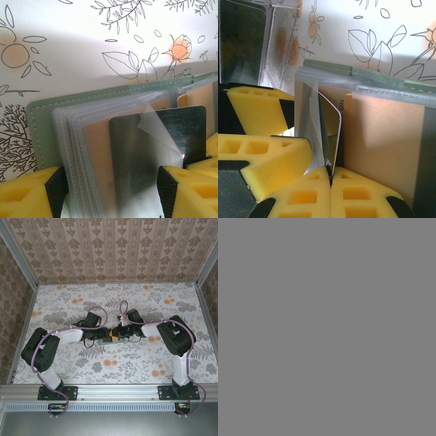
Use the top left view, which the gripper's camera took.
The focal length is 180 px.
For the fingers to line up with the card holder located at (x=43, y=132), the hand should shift 0.036 meters to the left.
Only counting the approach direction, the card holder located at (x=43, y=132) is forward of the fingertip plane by 0.009 meters.
